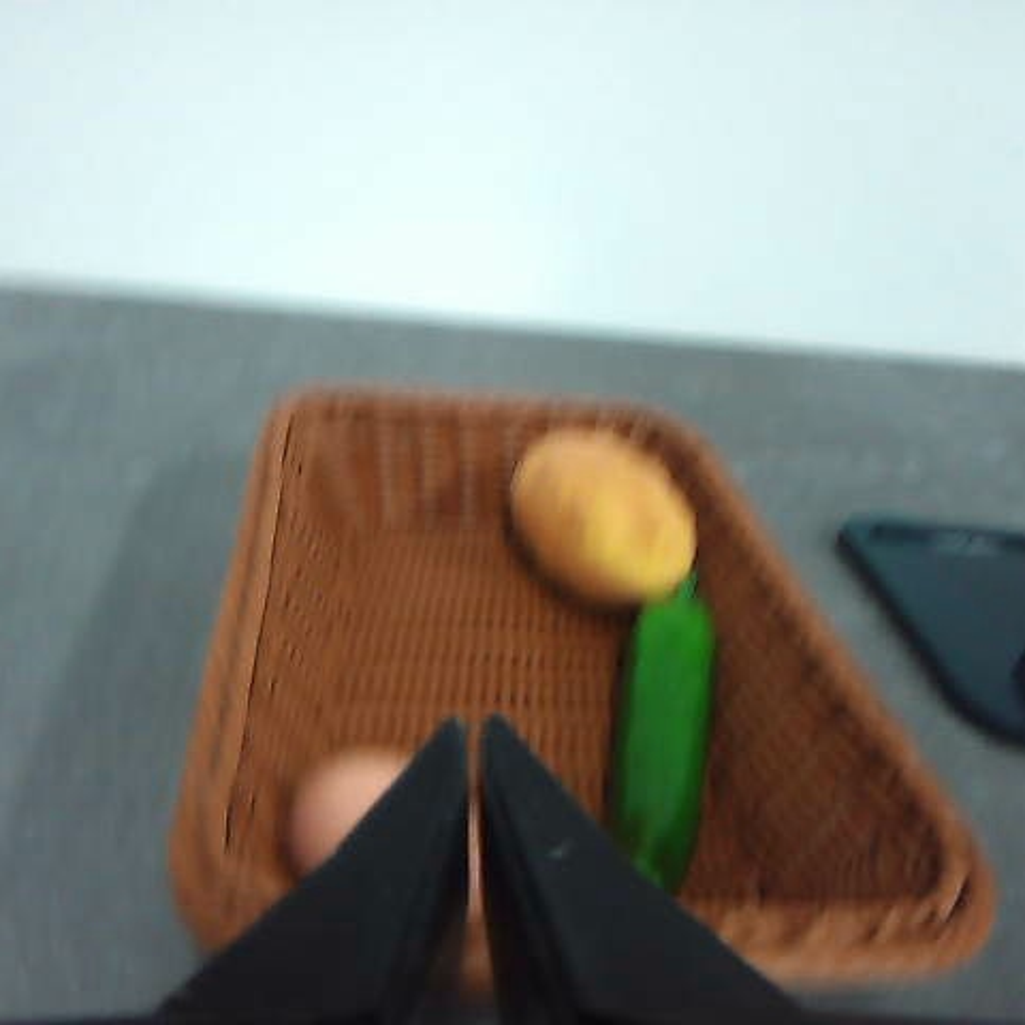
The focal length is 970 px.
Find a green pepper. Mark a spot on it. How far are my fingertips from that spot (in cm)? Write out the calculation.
Where the fingertips would meet: at (482, 746), depth ≈ 12.3 cm
Green pepper: at (665, 733), depth ≈ 30.8 cm
Ahead = object depth − fingertip depth = 30.8 − 12.3 = 18.5 cm
Right of the fingertips ≈ 5.9 cm
Down from the fingertips ≈ 4.0 cm
Distance = √(ahead² + right² + down²) = √(18.5² + 5.9² + 4.0²) = 19.8 cm
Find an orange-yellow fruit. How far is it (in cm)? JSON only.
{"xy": [603, 517], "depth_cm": 37.4}
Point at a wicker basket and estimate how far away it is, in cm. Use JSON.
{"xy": [398, 622], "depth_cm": 38.9}
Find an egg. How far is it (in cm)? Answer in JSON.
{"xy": [336, 808], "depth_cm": 25.5}
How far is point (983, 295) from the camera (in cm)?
75.1
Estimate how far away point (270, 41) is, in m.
0.615
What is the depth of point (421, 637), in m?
0.382
